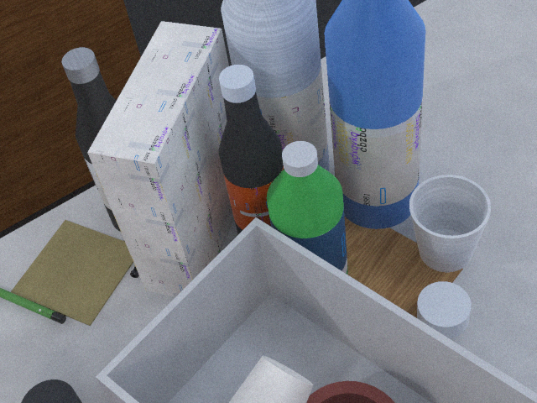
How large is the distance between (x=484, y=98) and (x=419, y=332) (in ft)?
1.324

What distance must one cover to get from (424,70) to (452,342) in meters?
0.456

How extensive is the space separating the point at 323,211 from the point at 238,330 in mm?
168

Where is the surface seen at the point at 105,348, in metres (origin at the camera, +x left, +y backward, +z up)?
(0.163, -0.840, -0.146)

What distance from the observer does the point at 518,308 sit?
81.6 cm

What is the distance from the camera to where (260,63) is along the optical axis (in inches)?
30.59

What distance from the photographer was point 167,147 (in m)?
0.709

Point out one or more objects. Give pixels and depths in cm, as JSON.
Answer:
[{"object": "tile", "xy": [75, 272], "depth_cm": 89.9}]

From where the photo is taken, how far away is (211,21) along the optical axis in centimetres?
259.5

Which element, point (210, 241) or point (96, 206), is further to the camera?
point (96, 206)

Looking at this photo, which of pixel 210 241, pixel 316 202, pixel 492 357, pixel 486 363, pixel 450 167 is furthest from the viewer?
pixel 450 167

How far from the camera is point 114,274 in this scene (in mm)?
891

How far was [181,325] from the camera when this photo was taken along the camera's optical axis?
0.742 m

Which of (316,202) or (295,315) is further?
(295,315)

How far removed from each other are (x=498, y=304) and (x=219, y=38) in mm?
371

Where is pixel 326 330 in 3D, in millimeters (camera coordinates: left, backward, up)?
(-57, -817, -125)

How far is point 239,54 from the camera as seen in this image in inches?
30.83

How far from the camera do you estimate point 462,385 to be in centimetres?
69.6
